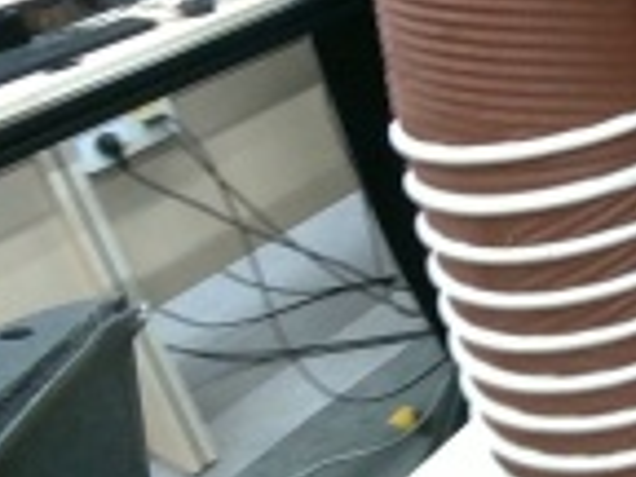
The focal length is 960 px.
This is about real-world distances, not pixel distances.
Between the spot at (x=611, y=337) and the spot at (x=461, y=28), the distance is 91 mm.
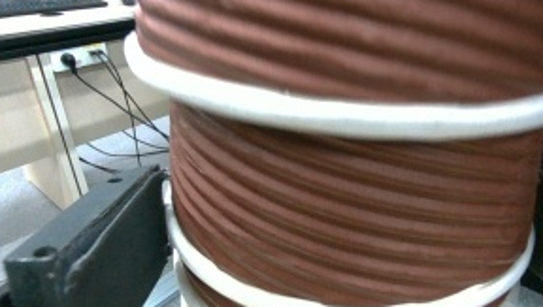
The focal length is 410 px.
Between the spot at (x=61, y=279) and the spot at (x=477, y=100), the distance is 62 mm.
